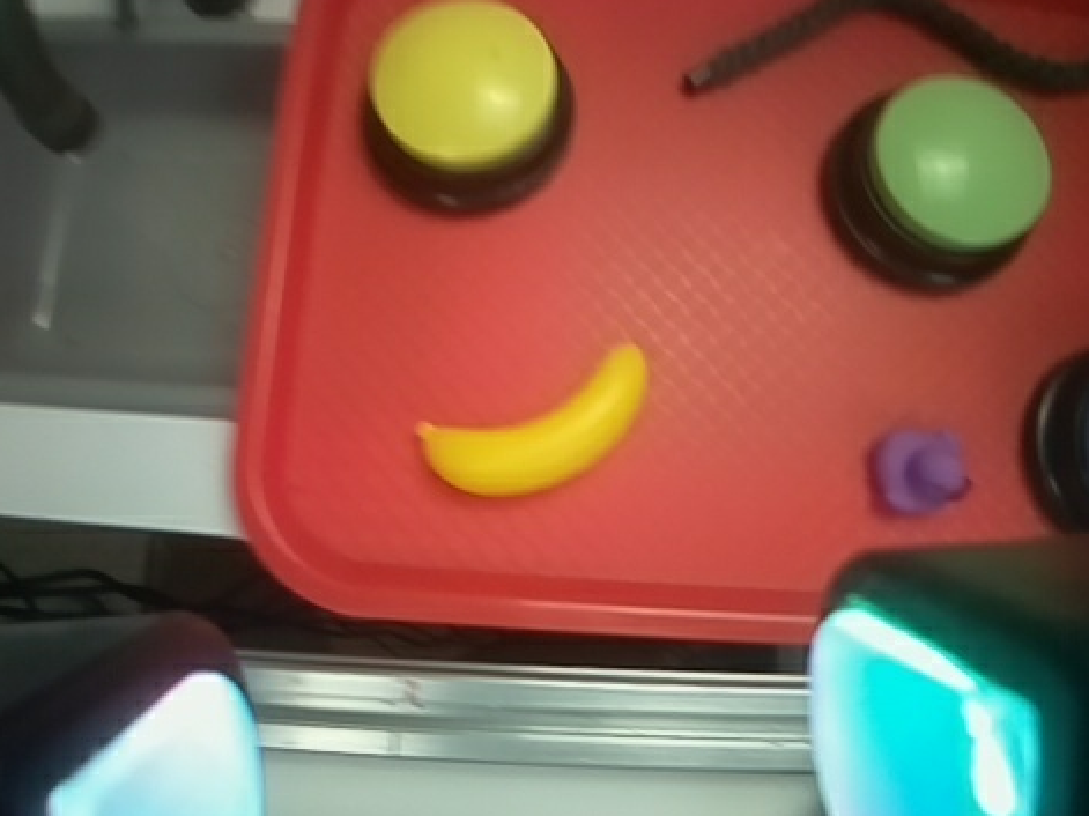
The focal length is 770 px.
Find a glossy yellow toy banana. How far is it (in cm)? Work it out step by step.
Position in the image: (542, 454)
Endpoints: (440, 473), (647, 392)
Size in the image = √((647 - 440)² + (473 - 392)²) = 222 px
Physical size ≈ 8.1 cm
Depth = focal length × physical size / size in the image = 770 × 8.1 / 222 = 28.1 cm
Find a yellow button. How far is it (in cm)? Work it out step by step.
Position in the image: (465, 72)
Endpoints: (371, 84), (558, 84)
Size in the image = 558 - 371 = 187 px
Physical size ≈ 7.0 cm
Depth = focal length × physical size / size in the image = 770 × 7.0 / 187 = 28.8 cm
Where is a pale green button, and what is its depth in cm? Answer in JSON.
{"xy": [962, 167], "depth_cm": 27.8}
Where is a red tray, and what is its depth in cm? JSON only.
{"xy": [676, 236], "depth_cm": 30.8}
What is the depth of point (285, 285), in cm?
29.1
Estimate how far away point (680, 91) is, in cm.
31.9
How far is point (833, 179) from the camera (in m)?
0.306
